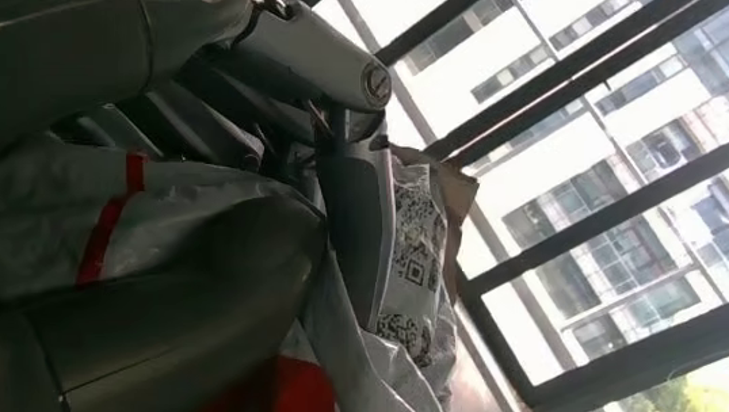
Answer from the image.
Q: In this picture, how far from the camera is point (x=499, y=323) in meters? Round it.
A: around 2.6 m
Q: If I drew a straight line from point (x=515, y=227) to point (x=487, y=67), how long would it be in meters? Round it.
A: around 0.7 m
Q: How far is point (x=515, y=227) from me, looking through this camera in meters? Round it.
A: around 2.5 m
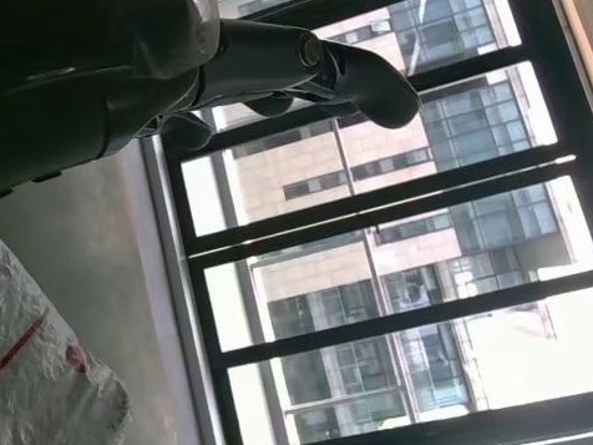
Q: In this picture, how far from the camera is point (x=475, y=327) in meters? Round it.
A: around 2.5 m
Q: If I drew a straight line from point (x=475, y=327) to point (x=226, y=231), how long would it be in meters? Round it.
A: around 1.3 m
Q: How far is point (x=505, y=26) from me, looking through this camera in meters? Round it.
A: around 2.5 m
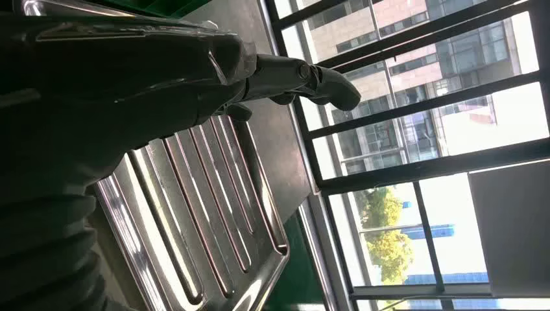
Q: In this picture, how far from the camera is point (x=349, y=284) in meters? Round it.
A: around 2.9 m
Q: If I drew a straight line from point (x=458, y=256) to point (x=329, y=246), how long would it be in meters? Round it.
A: around 1.2 m
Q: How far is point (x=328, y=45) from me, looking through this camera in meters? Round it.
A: around 2.5 m
